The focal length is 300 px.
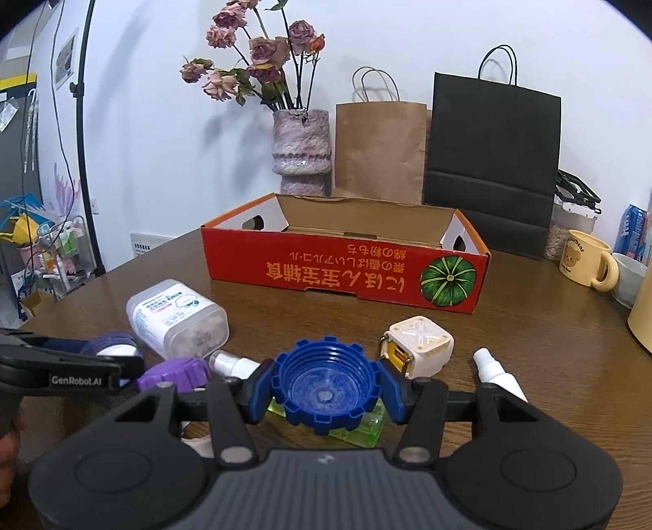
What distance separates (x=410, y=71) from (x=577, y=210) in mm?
453

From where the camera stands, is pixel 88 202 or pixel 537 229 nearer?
pixel 537 229

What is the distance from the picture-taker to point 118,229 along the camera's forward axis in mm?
1180

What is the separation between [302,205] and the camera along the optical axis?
53.1 cm

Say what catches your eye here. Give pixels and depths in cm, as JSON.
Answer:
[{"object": "red box", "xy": [346, 265], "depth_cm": 31.7}, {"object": "blue ridged cap", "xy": [326, 391], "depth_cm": 13.3}]

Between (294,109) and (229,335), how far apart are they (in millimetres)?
508

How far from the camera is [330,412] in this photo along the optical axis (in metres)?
0.123

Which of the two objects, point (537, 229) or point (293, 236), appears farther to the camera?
point (537, 229)

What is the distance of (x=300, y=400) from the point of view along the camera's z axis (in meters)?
0.128

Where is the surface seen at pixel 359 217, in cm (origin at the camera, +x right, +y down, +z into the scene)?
(5.6, -13.4, 51.7)

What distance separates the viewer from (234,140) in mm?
762

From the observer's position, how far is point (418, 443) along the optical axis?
2.40 inches

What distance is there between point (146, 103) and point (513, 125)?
1167mm

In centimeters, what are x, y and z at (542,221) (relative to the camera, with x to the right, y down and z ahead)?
(40.3, -13.8, 45.2)

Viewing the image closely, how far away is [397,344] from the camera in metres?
0.225

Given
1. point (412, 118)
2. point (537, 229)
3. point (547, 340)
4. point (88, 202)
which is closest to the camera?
point (547, 340)

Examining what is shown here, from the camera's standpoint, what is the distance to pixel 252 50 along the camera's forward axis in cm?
41.9

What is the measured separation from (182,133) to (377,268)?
2.916 ft
